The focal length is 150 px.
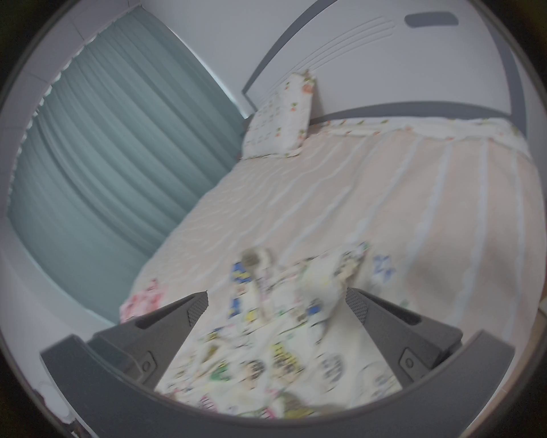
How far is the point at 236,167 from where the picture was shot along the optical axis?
1.056 meters

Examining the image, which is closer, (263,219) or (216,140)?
(263,219)

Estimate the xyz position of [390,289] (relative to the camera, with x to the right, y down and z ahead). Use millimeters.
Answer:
(128, 77, 125)

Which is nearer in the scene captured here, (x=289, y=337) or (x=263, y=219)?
(x=289, y=337)

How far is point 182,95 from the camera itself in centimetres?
97.9

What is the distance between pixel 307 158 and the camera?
1.501 ft

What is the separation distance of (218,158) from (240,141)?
0.968 feet

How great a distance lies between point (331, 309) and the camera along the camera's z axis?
0.135m

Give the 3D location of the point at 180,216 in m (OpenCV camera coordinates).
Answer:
(-0.939, -0.034, 1.342)

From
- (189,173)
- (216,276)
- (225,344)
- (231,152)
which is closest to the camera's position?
(225,344)

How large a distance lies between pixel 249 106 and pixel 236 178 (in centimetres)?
76.4

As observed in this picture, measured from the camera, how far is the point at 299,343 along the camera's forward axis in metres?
0.132

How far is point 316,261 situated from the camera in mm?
187

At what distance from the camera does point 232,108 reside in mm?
1245

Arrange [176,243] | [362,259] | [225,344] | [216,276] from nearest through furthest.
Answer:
[362,259] < [225,344] < [216,276] < [176,243]

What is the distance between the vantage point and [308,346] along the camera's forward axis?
0.125 meters

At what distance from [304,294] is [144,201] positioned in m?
1.609

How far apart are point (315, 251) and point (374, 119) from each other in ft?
1.722

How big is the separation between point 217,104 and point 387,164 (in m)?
1.580

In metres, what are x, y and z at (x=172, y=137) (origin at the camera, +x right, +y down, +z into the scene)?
(-0.922, -0.751, 1.080)

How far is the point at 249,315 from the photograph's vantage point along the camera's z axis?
7.35 inches

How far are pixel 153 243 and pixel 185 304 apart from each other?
172.2cm

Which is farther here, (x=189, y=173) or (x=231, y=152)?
(x=231, y=152)
